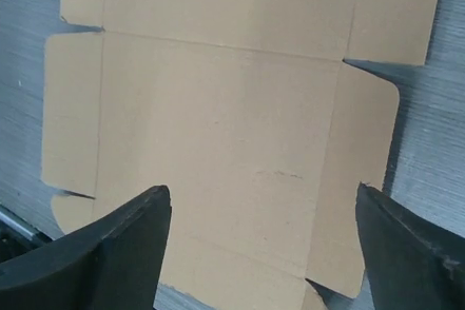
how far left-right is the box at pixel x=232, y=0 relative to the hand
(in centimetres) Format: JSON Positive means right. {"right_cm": -2.5}
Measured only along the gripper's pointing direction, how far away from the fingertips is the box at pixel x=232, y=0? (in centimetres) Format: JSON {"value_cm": 23.0}
